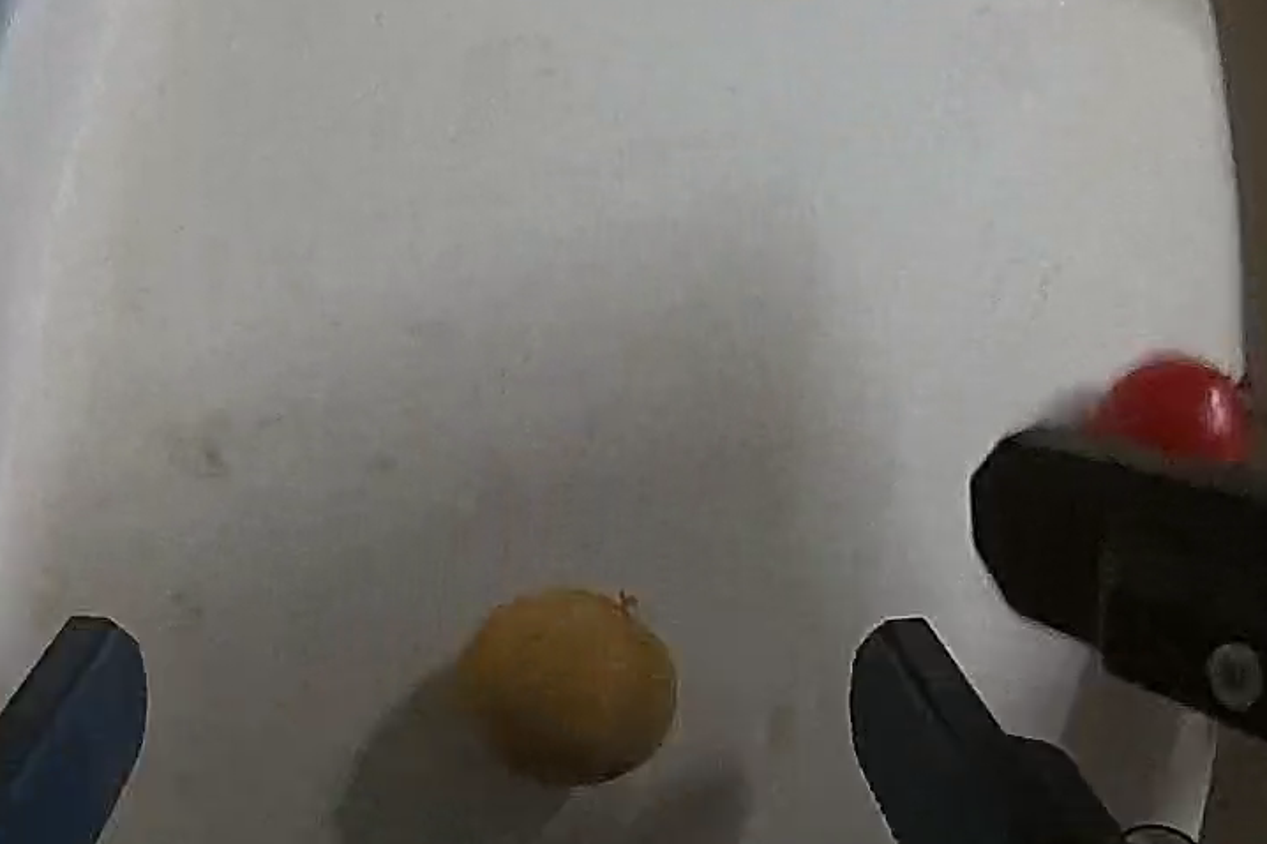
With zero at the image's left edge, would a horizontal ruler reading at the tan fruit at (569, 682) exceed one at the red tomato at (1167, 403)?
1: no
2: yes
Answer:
1
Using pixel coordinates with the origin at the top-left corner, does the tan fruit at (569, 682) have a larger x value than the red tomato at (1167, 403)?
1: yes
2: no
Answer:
2
